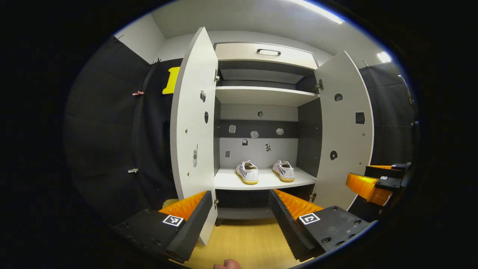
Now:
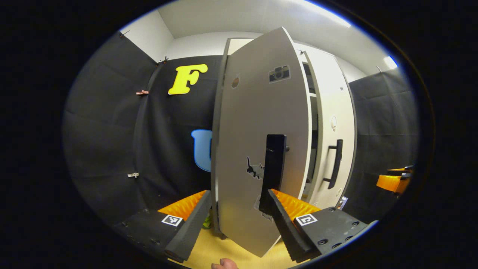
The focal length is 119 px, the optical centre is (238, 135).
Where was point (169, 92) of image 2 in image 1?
[163, 91]
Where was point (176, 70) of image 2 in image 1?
[168, 71]
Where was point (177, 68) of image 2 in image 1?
[169, 70]
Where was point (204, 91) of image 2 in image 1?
hidden
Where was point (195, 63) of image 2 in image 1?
hidden
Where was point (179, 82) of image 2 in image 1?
[171, 83]
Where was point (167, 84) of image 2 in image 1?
[161, 84]
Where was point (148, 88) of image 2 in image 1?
[143, 89]
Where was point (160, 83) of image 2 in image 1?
[154, 83]
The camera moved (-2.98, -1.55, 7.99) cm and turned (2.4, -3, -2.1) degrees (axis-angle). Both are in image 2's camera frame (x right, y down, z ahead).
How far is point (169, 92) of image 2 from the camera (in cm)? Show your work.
Match in image 1: (163, 91)
Lens distortion: too large to triangulate
Estimated depth: about 79.8 cm
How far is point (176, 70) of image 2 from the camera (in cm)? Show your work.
Match in image 1: (168, 71)
Lens distortion: too large to triangulate
Estimated depth: about 82.7 cm
